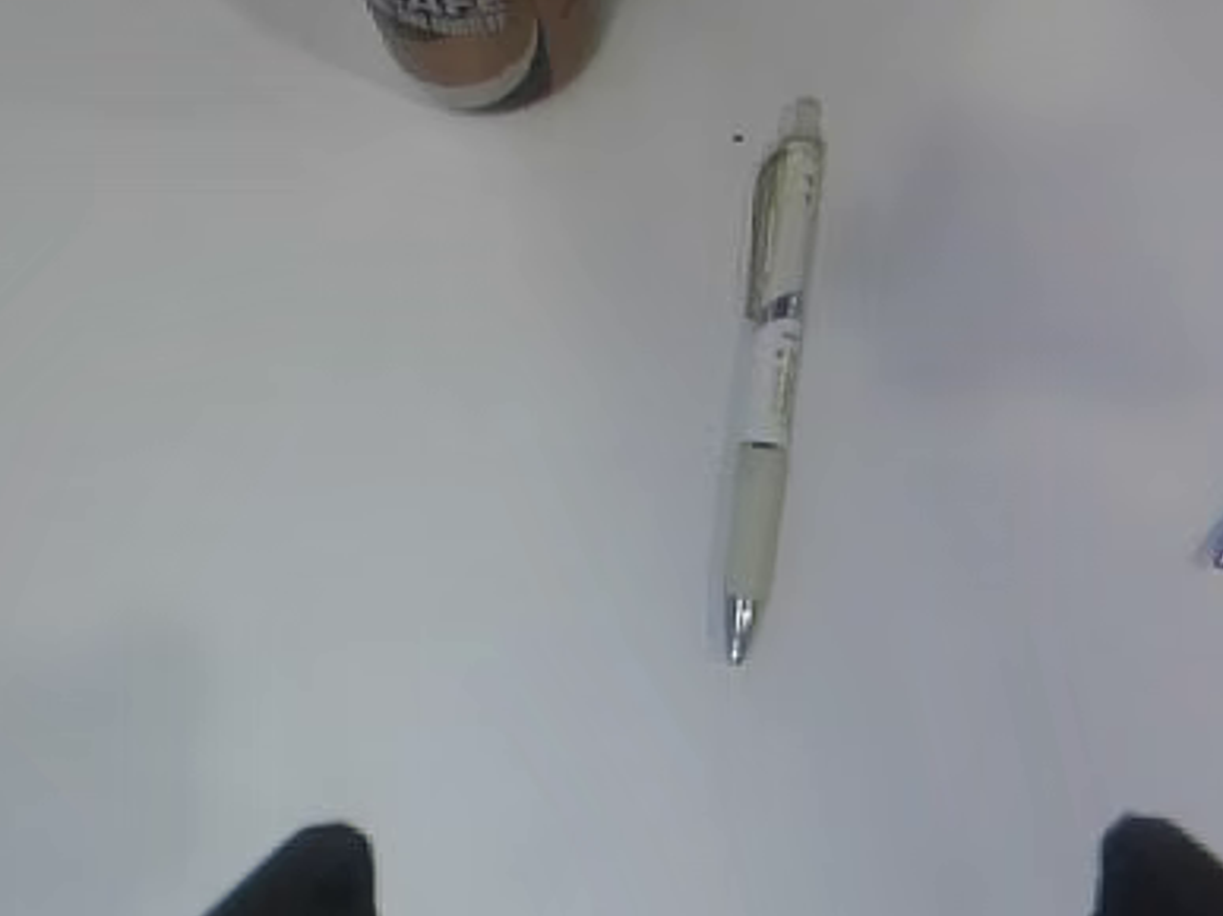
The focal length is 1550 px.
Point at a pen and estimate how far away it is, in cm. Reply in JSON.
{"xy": [788, 181], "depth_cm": 39.7}
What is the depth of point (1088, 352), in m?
0.396
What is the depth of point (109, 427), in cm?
39.6
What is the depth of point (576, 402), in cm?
39.6
